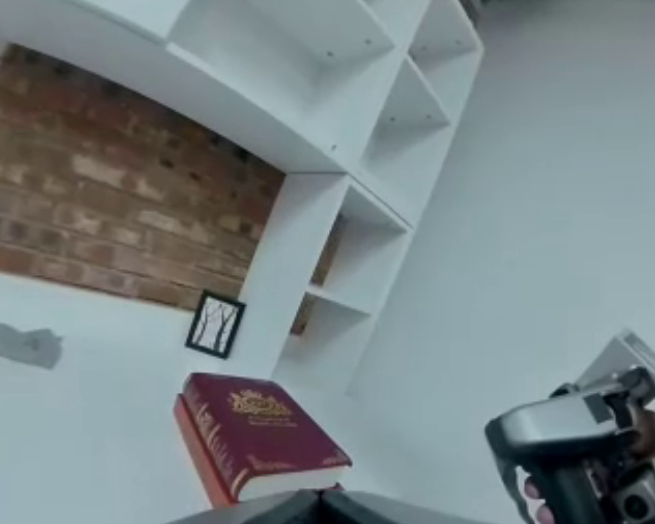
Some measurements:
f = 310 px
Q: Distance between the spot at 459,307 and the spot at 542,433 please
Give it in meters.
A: 0.953
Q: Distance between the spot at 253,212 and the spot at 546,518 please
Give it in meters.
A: 0.873
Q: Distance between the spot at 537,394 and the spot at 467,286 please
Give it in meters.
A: 0.415
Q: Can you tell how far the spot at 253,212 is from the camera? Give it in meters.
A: 0.877
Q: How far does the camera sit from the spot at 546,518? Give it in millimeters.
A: 130
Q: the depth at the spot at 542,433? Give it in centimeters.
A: 13.0
